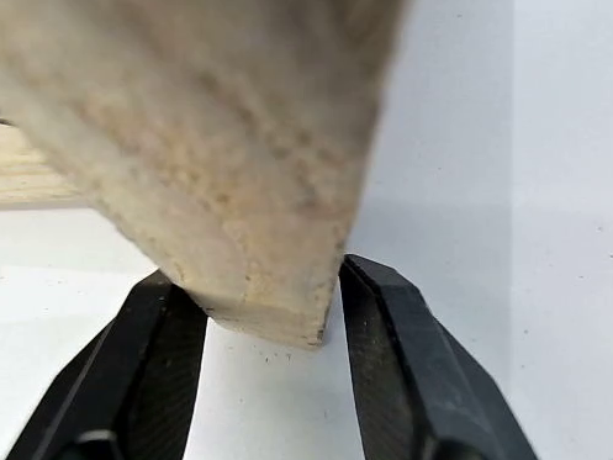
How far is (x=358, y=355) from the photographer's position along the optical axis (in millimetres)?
72

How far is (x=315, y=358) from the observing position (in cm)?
9.4

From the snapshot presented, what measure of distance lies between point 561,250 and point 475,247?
22mm

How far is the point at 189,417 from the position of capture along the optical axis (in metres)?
0.070

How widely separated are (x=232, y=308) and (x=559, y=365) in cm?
8.2

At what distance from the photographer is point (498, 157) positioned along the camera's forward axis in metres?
0.120

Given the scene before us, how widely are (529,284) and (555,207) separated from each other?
0.025 metres

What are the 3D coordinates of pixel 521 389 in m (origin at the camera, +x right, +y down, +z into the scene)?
(0.052, 0.039, 0.094)

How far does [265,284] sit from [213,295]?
0.039 ft

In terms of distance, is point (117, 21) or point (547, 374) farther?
point (547, 374)

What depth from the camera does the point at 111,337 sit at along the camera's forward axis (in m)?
0.060

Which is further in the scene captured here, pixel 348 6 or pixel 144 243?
pixel 144 243

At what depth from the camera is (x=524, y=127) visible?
124 millimetres

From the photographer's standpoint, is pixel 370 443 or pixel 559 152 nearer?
pixel 370 443

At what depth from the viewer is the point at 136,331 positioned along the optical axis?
2.34 inches

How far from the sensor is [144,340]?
58 millimetres

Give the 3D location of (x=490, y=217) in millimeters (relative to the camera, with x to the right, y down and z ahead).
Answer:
(53, -4, 112)

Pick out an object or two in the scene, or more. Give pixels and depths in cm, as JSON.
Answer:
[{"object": "seat board", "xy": [199, 96], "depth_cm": 3.8}]
